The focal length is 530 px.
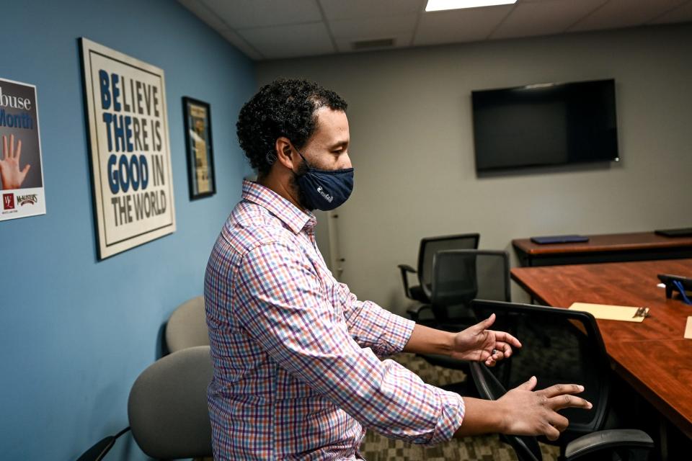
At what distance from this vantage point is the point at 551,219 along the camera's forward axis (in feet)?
14.7

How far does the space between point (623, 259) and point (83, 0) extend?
12.3 ft

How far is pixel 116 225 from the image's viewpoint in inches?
82.4

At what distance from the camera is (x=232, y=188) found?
3887 millimetres

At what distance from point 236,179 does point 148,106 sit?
5.19 feet

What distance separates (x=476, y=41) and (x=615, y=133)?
4.42 feet

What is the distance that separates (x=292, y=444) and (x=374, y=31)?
3.29 m

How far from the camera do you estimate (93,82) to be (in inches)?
77.9

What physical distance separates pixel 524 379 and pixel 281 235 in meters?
1.10

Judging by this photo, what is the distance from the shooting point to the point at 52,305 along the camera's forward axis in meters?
1.68

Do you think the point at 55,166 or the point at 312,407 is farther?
the point at 55,166

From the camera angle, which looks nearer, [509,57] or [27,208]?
[27,208]

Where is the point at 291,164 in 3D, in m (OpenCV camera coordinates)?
(-0.12, -0.14, 1.16)

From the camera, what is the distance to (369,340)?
1.41 meters

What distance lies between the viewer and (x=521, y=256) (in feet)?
14.6

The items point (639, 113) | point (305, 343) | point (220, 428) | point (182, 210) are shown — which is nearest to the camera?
point (305, 343)

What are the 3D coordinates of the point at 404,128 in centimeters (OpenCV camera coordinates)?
(49, -87, 450)

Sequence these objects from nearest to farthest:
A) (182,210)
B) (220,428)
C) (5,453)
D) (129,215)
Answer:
(220,428) < (5,453) < (129,215) < (182,210)

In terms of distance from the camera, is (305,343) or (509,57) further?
(509,57)

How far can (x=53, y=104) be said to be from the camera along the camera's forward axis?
1751mm

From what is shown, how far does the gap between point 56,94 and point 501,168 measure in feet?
11.5

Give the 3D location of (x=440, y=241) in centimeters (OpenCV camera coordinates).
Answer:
(67, 8, 375)

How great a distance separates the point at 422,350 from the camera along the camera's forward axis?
4.72 ft
